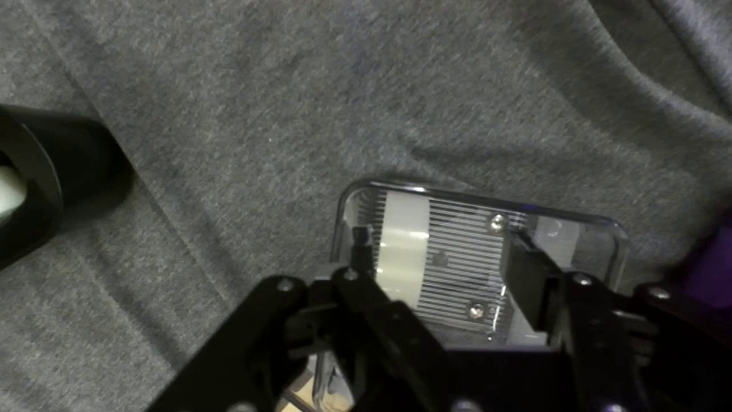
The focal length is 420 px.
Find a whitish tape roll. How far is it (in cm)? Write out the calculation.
Location: (405, 232)
Opposite edges: (380, 246), (426, 253)
Size in the image = sqrt((426 - 380)**2 + (253 - 246)**2) = 47 px
Real size ~ 2.3 cm
Distance = focal length * real size / size in the image = 420 * 2.3 / 47 = 20.6 cm
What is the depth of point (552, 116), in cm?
20.4
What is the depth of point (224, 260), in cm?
23.3
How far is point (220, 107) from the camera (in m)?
0.215
